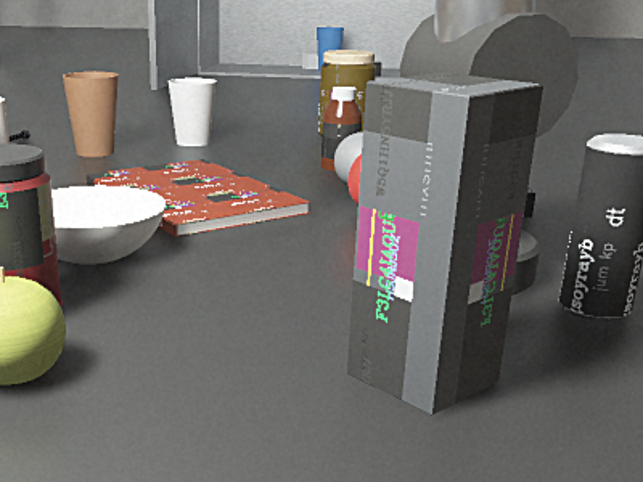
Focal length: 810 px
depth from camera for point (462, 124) 44.2 centimetres
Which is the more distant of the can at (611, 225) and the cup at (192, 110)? the cup
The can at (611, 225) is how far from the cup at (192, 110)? 71.5 centimetres
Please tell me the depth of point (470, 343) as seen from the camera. 50.4 centimetres
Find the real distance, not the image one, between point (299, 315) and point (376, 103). 20.9 centimetres
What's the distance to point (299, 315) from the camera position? 63.1 centimetres
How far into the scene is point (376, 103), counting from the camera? 48.0 centimetres
